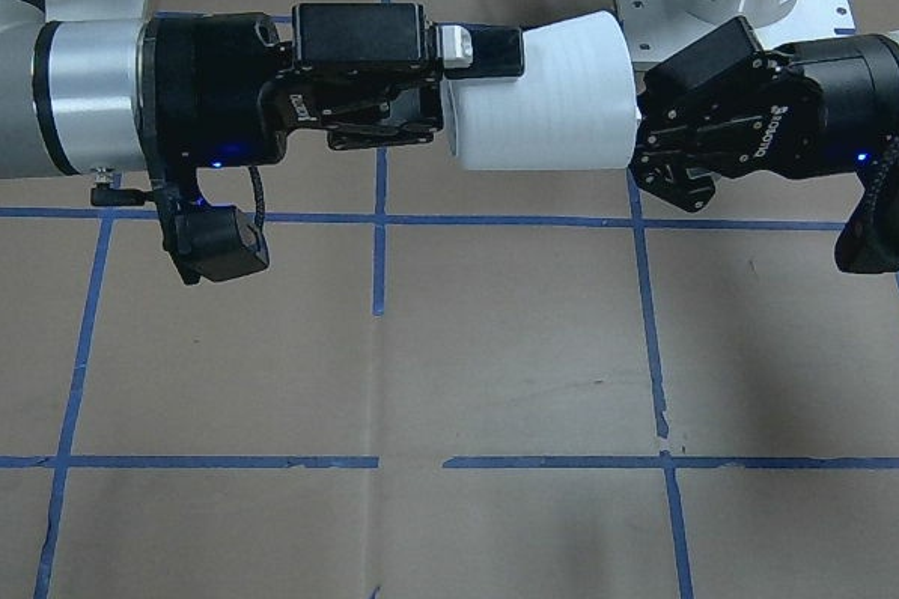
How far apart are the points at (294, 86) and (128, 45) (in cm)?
8.1
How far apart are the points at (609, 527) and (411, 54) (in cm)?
48.7
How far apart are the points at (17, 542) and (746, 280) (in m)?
0.651
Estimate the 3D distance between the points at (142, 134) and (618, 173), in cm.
58.9
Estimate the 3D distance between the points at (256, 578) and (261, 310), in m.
0.236
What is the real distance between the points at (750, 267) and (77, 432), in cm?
60.5
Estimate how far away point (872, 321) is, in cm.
94.2
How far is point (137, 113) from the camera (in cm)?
50.1
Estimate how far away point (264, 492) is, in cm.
83.5
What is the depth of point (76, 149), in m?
0.505
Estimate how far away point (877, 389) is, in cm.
90.4
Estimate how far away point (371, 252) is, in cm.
95.2
